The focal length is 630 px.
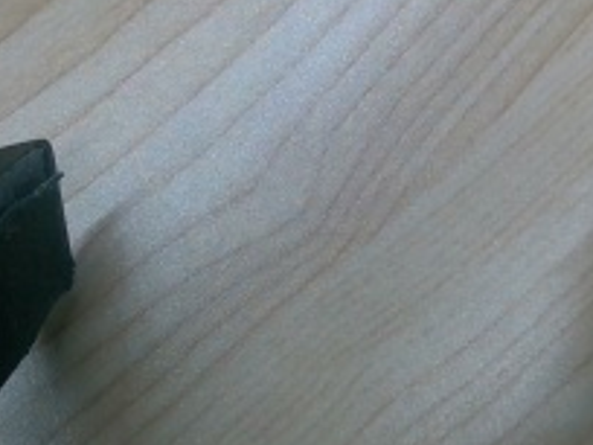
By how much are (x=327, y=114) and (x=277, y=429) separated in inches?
2.04

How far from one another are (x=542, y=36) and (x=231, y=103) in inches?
2.33

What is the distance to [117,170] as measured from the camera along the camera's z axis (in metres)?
0.108

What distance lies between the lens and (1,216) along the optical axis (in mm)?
72

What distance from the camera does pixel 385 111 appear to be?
11.0 cm

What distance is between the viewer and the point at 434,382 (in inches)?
3.76

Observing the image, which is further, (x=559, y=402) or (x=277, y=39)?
(x=277, y=39)

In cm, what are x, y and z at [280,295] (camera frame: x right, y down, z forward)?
(-0.2, 1.1, 10.0)

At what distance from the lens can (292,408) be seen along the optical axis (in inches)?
3.74

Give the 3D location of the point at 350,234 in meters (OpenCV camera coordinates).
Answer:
(0.009, 0.002, 0.103)

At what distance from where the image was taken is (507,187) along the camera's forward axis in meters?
0.105

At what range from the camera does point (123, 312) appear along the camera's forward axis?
3.94 inches

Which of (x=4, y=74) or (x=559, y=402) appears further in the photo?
(x=4, y=74)

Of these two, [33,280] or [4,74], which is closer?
[33,280]

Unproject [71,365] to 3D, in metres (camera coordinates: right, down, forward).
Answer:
(-0.034, 0.021, 0.098)

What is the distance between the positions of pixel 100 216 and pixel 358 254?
43mm

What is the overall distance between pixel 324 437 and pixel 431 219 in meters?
0.038

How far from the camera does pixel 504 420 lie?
9.3 cm

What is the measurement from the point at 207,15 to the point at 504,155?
60 millimetres

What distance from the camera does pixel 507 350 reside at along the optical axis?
3.80 inches
